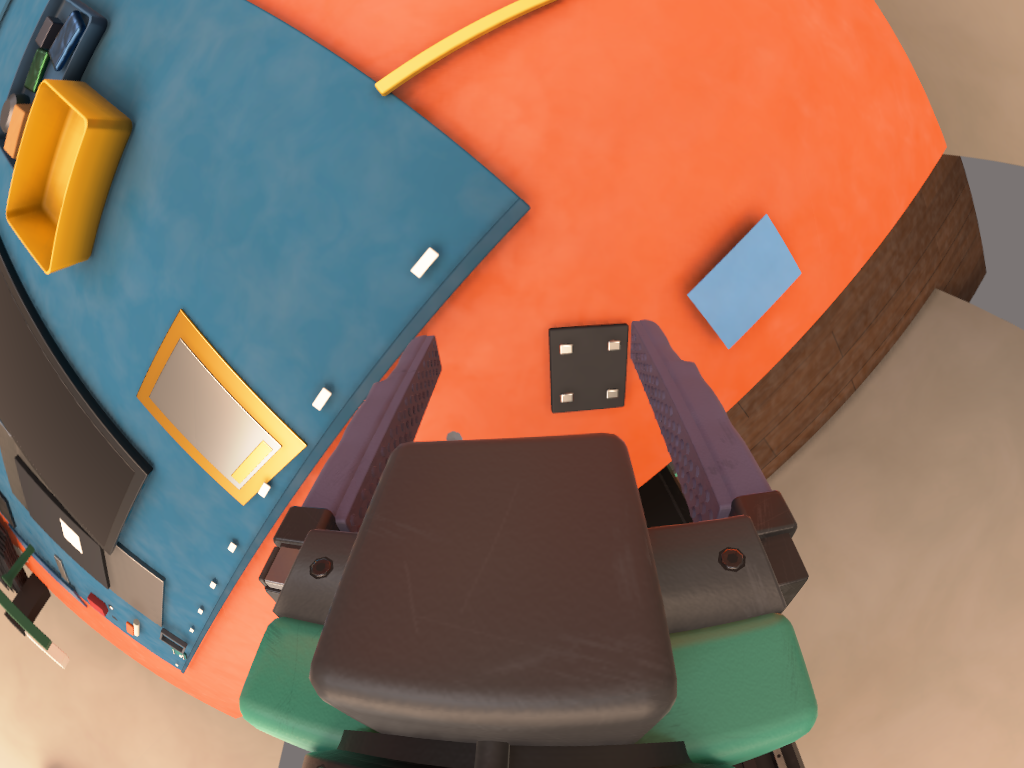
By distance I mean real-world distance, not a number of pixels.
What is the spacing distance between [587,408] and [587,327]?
0.067m

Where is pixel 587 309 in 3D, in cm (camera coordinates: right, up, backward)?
(5.5, 5.4, -28.6)

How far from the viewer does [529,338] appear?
0.966 ft

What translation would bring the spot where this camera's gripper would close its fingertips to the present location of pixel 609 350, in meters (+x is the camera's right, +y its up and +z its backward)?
(0.063, 0.008, -0.124)

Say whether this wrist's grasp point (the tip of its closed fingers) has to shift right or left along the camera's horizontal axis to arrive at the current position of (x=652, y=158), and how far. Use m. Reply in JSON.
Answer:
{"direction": "right", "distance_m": 0.088}

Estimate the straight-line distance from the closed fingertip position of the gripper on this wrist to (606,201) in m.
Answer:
0.148

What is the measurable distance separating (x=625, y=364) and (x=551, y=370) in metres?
0.057

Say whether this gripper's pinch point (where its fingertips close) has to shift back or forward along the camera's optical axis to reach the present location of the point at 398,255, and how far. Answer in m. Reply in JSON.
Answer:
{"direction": "forward", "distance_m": 0.079}

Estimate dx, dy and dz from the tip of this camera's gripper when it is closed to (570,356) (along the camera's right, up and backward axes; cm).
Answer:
(3.4, 0.4, -12.8)

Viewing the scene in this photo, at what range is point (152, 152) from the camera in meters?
0.189

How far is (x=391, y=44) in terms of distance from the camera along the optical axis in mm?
195

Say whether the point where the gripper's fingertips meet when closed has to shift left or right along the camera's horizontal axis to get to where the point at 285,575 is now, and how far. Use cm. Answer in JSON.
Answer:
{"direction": "left", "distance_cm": 5.5}

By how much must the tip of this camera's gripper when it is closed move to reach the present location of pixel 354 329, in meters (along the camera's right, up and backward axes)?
(-0.119, 0.022, -0.099)

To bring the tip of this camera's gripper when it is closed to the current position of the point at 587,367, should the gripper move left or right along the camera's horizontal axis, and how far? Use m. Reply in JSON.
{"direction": "right", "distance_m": 0.048}

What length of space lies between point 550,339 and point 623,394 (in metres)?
0.076

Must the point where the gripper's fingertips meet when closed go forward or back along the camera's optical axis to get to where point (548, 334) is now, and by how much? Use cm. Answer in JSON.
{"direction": "forward", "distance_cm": 12.4}

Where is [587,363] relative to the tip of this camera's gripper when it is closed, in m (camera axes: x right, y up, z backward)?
(0.047, -0.001, -0.131)

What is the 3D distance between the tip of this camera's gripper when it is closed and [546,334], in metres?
0.129

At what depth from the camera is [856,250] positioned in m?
0.264

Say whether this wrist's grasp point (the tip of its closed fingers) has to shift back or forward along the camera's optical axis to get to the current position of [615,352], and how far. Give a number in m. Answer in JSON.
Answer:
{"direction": "forward", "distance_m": 0.128}
